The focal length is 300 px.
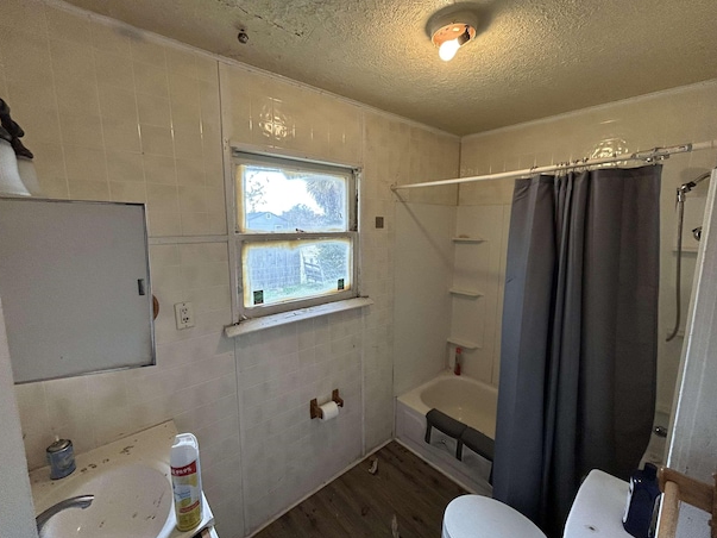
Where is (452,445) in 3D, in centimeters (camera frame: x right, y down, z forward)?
(62, 115, 196)

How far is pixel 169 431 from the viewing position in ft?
4.27

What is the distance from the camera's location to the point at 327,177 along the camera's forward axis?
6.06 feet

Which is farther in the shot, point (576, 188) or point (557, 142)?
point (557, 142)

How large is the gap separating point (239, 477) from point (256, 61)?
2.08m

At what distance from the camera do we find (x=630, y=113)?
5.75 ft

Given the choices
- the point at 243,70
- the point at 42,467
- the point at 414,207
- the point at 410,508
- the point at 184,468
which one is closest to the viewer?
the point at 184,468

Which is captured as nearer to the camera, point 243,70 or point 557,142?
point 243,70

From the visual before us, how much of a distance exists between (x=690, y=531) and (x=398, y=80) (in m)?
1.82

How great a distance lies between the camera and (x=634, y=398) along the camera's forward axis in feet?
4.32

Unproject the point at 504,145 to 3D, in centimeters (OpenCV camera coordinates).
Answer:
(114, -96, 231)

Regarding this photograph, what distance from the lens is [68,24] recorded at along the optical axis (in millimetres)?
1039

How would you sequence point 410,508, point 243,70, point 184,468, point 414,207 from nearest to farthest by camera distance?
point 184,468
point 243,70
point 410,508
point 414,207

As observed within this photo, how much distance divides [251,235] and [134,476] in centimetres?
105

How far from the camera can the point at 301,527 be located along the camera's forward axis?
67.2 inches

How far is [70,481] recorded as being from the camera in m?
1.04

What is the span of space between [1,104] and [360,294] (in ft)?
5.45

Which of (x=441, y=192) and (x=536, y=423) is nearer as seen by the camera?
(x=536, y=423)

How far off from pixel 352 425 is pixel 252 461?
0.70 metres

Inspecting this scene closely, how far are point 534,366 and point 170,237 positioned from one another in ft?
5.79

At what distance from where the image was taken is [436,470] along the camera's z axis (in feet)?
6.88

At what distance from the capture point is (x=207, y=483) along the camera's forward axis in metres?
1.50

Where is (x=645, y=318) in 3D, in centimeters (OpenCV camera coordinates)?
(122, 21, 126)
